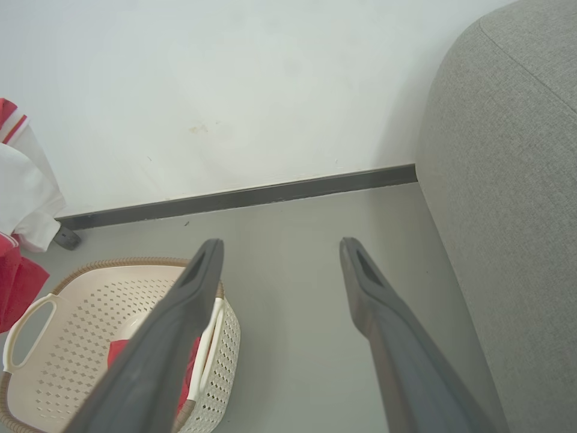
Prompt: what depth is the seat at (x=557, y=210) at
Report lengths in centimetres. Leave out the unit.
Response: 18.8

Prompt: Give me the range from the camera to the basket at (x=82, y=294). Report lengths in centimetres. Leave out the unit.
Response: 47.4

Prompt: Compute the depth of the spot at (x=434, y=29) in camera coordinates. Report lengths in centimetres. Leave out the unit.
Response: 40.8

Prompt: Quick sanity check: the spot at (x=470, y=234) more than 10 centimeters out from the camera? True or false?
Response: True

Prompt: Identify whichever of the spot at (x=89, y=228) and the spot at (x=85, y=33) lies farther from the camera.
Response: spot at (x=89, y=228)

Prompt: Give me the range from the camera to the spot at (x=300, y=235). Report lengths in centimetres. Leave out the unit.
Response: 58.9

